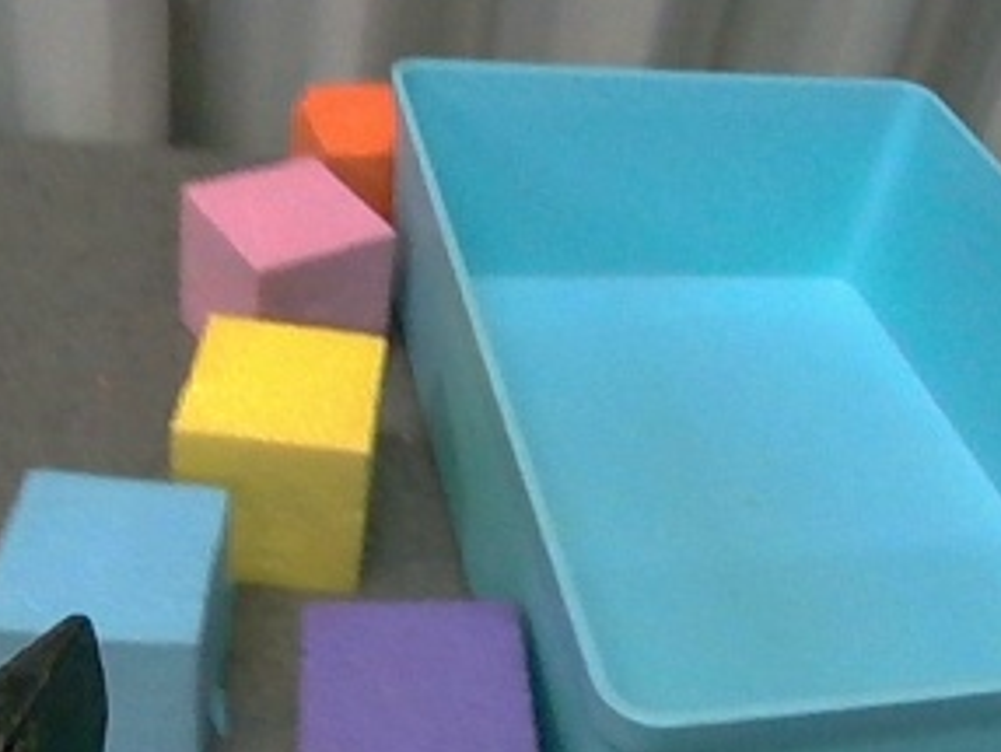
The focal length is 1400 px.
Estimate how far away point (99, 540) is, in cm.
37.5
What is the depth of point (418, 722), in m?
0.34
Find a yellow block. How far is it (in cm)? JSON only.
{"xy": [278, 396], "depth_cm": 42.8}
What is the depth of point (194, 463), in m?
0.42
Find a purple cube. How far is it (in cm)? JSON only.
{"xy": [418, 743], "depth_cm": 33.7}
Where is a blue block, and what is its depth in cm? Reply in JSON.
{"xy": [117, 550], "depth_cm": 37.3}
